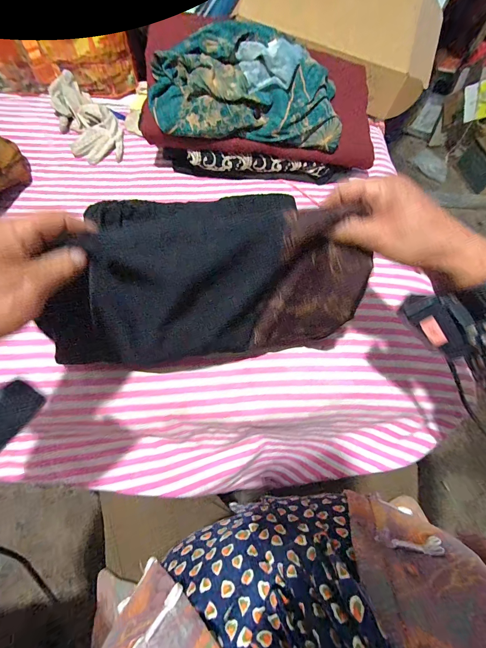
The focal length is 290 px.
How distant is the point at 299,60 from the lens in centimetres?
48.0

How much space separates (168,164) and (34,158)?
24.3 cm

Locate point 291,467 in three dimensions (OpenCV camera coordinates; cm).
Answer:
(8.3, 24.6, 50.0)

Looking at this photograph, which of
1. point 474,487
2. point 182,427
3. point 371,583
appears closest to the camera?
point 371,583

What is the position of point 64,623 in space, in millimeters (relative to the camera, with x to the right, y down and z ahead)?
(-423, 706, 688)

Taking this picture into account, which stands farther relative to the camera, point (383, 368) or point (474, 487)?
point (474, 487)

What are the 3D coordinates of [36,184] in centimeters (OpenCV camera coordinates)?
(-36.2, -24.5, 51.1)

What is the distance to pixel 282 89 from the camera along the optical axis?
1.567 feet

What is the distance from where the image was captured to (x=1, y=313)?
184 millimetres

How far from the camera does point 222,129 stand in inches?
18.29

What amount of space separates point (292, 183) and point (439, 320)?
38.7 centimetres

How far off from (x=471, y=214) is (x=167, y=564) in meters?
1.98

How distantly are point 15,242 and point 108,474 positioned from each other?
0.34 metres

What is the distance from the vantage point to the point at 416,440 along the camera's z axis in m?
0.44

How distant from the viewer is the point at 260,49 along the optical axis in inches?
17.67

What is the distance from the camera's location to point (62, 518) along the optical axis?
0.79 m

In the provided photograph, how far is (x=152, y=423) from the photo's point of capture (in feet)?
1.25

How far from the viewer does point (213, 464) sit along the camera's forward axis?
1.536 ft

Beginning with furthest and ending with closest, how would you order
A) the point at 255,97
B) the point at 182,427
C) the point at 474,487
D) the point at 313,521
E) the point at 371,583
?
the point at 474,487 > the point at 255,97 > the point at 182,427 > the point at 313,521 > the point at 371,583

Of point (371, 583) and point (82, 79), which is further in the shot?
point (82, 79)

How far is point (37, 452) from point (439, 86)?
257.6 cm

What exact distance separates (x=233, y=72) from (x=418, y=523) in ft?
2.00

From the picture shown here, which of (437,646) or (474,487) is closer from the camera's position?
(437,646)
